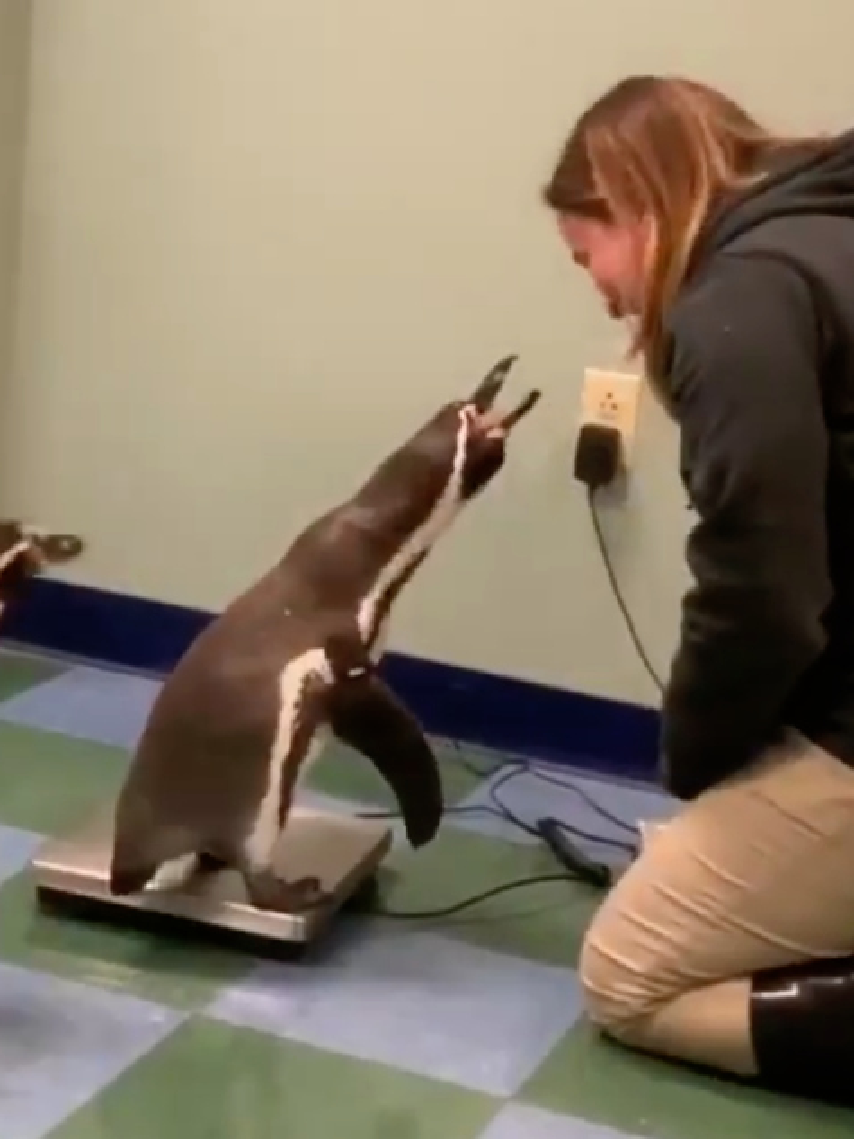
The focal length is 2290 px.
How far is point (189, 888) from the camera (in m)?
2.402
